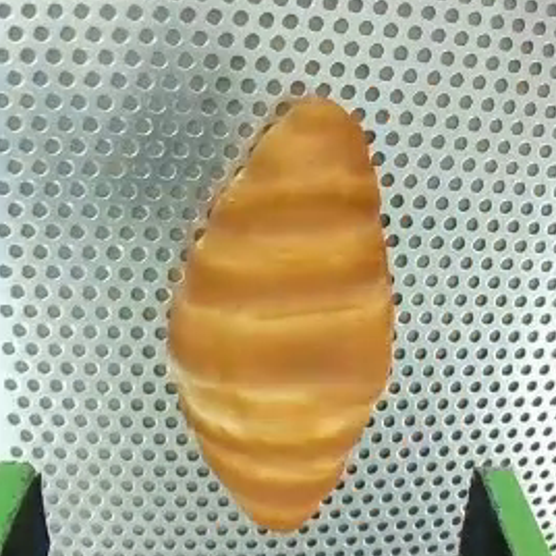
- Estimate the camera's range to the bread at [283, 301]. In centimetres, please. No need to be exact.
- About 21 cm.
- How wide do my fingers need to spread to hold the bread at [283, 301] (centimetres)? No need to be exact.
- About 7 cm.
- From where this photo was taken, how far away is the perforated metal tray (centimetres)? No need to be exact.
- About 22 cm.
